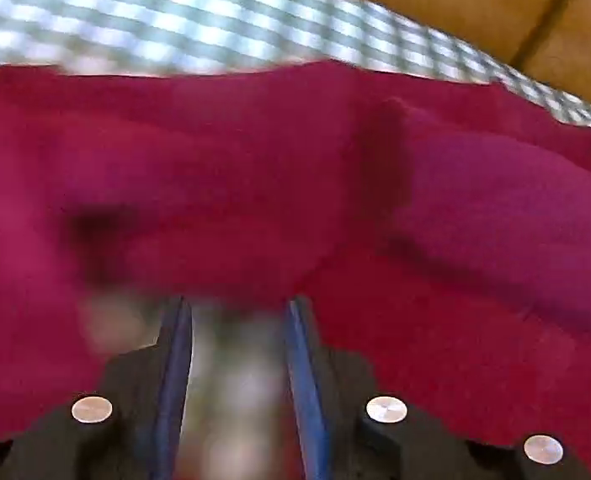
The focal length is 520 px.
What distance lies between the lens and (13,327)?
5.91 inches

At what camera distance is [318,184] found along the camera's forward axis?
9.41 inches

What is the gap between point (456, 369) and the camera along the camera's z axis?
21.9 cm

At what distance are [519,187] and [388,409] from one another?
0.684 ft

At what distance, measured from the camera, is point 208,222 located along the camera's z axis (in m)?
0.209

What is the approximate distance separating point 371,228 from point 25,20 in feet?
0.754

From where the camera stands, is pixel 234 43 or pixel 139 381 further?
pixel 234 43

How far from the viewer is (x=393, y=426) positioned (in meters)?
0.078

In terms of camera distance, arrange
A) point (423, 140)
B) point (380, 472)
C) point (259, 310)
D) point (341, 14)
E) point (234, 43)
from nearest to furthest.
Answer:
point (380, 472) → point (259, 310) → point (423, 140) → point (234, 43) → point (341, 14)

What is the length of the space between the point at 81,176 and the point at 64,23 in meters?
0.141

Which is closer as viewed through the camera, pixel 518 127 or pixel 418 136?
pixel 418 136

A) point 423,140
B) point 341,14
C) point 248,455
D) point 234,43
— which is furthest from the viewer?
point 341,14

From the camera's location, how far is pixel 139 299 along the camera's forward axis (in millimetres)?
192

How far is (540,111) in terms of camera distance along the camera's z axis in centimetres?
37.7

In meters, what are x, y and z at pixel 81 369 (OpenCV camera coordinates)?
(-0.068, 0.043, 0.153)

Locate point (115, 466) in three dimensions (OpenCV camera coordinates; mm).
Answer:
(-27, 36, 72)

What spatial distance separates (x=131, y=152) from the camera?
192 mm

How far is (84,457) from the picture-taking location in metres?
0.068

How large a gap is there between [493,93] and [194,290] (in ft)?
0.921

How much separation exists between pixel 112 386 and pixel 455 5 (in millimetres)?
430

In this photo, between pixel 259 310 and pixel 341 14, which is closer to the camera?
pixel 259 310

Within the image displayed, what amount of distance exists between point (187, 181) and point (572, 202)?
0.679 ft

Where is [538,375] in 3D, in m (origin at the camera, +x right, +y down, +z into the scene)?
(0.121, 0.069, 0.230)
